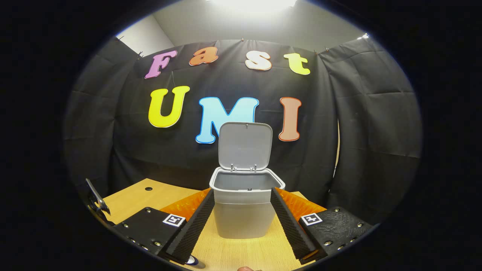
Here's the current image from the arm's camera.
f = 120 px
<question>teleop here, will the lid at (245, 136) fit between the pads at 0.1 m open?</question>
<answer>No</answer>
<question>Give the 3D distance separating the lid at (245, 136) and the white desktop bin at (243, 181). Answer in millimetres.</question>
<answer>Straight line: 200 mm.</answer>
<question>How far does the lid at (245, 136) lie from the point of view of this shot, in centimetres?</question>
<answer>The lid at (245, 136) sits about 42.4 cm away.</answer>
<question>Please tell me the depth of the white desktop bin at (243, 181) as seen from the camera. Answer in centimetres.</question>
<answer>44.8 cm.</answer>
